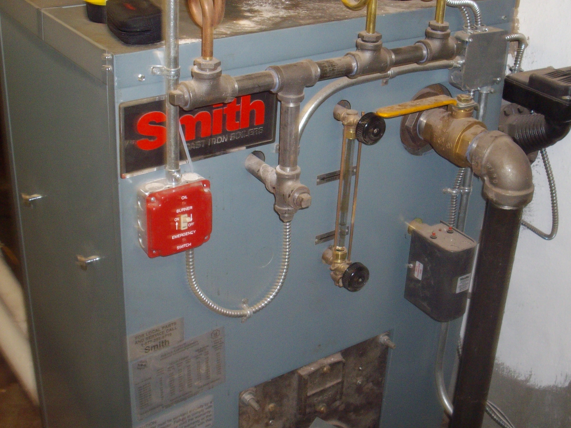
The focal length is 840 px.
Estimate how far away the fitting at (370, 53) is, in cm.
123.7
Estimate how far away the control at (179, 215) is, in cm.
120.5
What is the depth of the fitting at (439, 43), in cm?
131.7
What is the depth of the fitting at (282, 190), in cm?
125.0
